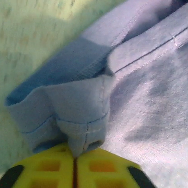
how far left right up down to get on the inside-out t-shirt seen at x=143, y=117
5.0 centimetres to the right; 0.6 centimetres up.

With 1 centimetre more along my pointing direction, would I still be short of the inside-out t-shirt seen at x=143, y=117? (yes/no)
Yes.

